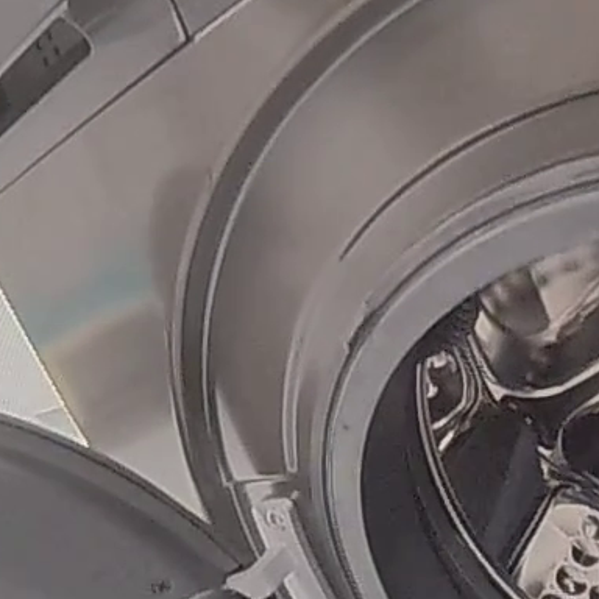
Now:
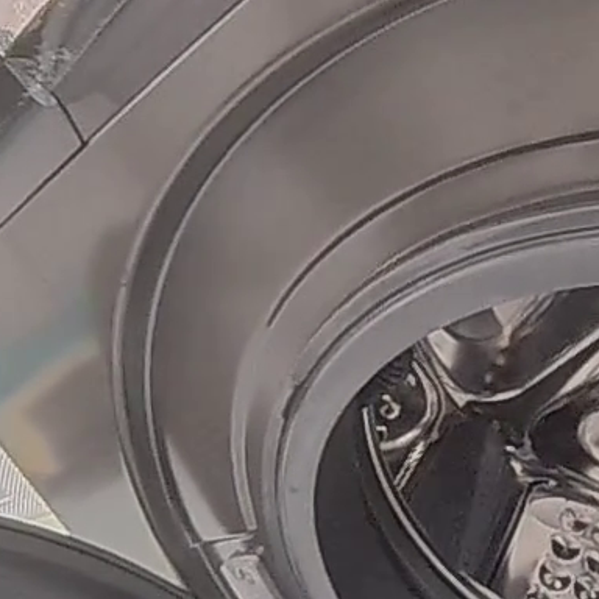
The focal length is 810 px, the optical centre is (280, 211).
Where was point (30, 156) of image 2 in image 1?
[127, 51]
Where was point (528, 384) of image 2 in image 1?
[567, 384]
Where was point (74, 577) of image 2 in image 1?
[101, 495]
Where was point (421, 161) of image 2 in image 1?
[533, 85]
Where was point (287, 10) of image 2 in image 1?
out of view
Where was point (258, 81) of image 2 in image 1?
out of view
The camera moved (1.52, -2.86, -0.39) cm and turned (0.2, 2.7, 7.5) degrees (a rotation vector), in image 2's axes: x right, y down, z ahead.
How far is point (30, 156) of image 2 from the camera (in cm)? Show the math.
Same point in image 1: (127, 51)
Lens distortion: too large to triangulate
Depth by eye ≈ 28.9 cm
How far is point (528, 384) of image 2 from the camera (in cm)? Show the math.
Same point in image 1: (567, 384)
Lens distortion: too large to triangulate
Depth by eye ≈ 59.7 cm
